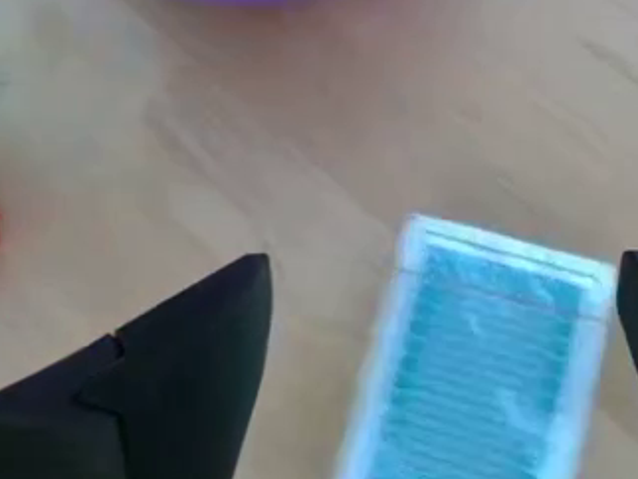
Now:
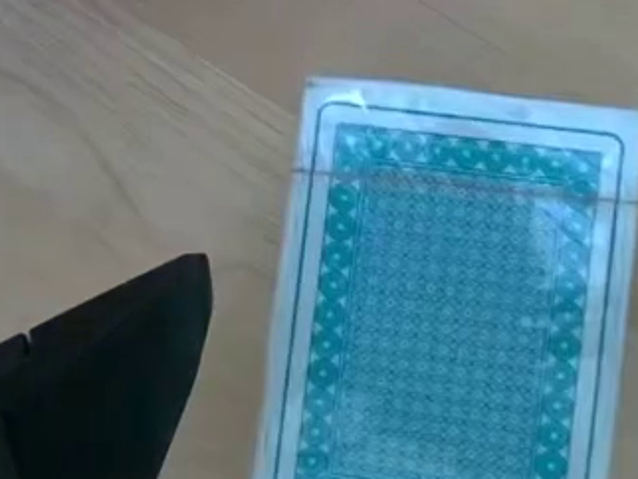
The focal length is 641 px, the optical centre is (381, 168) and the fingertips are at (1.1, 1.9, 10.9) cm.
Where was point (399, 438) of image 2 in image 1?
[432, 460]
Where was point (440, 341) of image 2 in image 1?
[470, 394]
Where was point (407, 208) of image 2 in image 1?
[463, 304]
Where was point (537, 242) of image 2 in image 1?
[540, 338]
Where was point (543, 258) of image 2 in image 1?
[542, 349]
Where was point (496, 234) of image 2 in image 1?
[514, 328]
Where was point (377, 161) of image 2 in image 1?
[449, 271]
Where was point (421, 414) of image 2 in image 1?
[448, 446]
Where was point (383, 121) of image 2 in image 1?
[455, 247]
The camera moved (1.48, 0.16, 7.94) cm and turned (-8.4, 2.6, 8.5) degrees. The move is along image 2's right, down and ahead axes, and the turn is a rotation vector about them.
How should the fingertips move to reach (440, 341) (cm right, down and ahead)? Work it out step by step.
In image 1: (470, 394)
Lens distortion: small
Corrected for the turn = (470, 394) rotated by (8.4, -2.6, -8.5) degrees = (462, 280)
Disparity in y = 280 − 341 = -61 px
Pixels from centre = 280 − 168 = 112 px
Depth = (focal length × move down − pixels from centre × move ahead) ÷ disparity = (641 × 0.16 − 112 × 7.94) ÷ (-61) = (102.56 − 889.28) ÷ (-61) = -786.72 ÷ (-61) = 12.9 cm
Right of the camera = (x − centre x) × depth ÷ focal length = (440 − 381) × 12.9 ÷ 641 = 1.2 cm
Down from the camera = (y − centre y) × depth ÷ focal length = (341 − 168) × 12.9 ÷ 641 = 3.5 cm
Offset = (right, down, depth) − fingertips = (1.2, 3.5, 12.9) − (1.1, 1.9, 10.9) = (0.1, 1.6, 2.0) cm
Between the fingers? no
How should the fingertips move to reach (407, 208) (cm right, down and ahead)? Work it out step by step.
In image 1: (463, 304)
Lens distortion: small
Corrected for the turn = (463, 304) rotated by (8.4, -2.6, -8.5) degrees = (444, 197)
Disparity in x = 444 − 407 = 37 px
Pixels from centre = 444 − 381 = 63 px
Depth = (focal length × move right − pixels from centre × move ahead) ÷ disparity = (641 × 1.48 − 63 × 7.94) ÷ 37 = (948.68 − 500.22) ÷ 37 = 448.46 ÷ 37 = 12.1 cm
Right of the camera = (x − centre x) × depth ÷ focal length = (407 − 381) × 12.1 ÷ 641 = 0.5 cm
Down from the camera = (y − centre y) × depth ÷ focal length = (208 − 168) × 12.1 ÷ 641 = 0.8 cm
Offset = (right, down, depth) − fingertips = (0.5, 0.8, 12.1) − (1.1, 1.9, 10.9) = (-0.6, -1.1, 1.2) cm
Between the fingers? maybe
